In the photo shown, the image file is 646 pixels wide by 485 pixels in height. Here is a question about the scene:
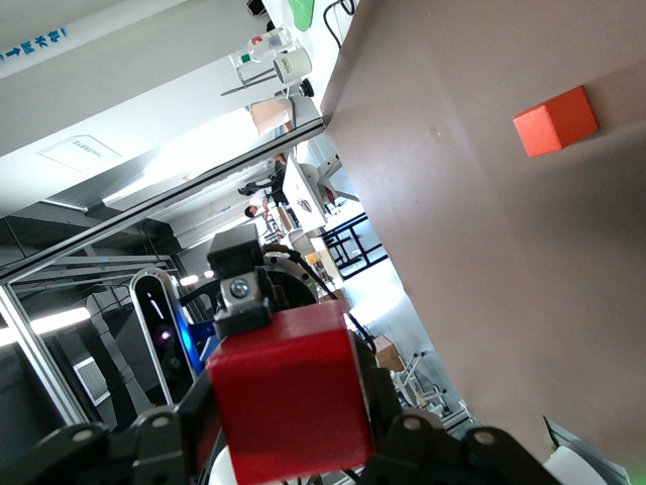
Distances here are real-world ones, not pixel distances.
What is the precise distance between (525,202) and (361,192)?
0.760 metres

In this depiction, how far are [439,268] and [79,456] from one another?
0.927 meters

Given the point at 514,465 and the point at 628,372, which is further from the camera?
the point at 628,372

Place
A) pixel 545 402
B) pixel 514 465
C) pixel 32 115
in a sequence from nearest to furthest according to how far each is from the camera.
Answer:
pixel 514 465 < pixel 545 402 < pixel 32 115

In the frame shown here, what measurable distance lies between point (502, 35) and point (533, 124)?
0.427ft

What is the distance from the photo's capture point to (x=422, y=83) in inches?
25.71

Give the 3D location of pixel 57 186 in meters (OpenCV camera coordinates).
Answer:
(-2.097, -0.450, 3.020)

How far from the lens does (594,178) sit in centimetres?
42.3

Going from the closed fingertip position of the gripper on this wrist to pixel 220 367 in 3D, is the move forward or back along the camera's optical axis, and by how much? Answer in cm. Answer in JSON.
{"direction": "back", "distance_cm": 3.0}

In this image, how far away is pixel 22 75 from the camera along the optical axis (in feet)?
7.297

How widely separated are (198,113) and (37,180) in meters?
1.253

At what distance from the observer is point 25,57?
218.6 cm

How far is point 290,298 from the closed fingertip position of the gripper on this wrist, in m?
0.110

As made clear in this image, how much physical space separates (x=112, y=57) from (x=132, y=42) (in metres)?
0.147

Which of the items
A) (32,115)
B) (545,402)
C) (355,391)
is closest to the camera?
(355,391)

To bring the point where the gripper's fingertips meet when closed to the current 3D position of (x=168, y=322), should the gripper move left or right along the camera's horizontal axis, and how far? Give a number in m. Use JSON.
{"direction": "left", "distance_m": 0.111}

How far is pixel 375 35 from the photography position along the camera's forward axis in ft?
2.359

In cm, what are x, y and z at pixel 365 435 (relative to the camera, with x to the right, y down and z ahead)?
(1.4, 6.7, 13.6)

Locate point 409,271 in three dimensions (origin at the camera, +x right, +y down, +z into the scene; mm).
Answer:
(256, 83, 1199)

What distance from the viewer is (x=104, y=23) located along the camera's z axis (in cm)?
223.1

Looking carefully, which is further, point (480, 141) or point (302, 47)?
point (302, 47)

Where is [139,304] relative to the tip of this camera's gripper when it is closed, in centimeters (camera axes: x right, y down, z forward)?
(-13.1, -1.4, 13.2)

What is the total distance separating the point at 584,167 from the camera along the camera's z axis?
16.83 inches

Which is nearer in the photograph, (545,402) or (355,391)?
(355,391)

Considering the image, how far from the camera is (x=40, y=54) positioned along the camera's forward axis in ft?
7.205

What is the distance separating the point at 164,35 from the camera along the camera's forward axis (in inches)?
92.36

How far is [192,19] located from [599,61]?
256.8 centimetres
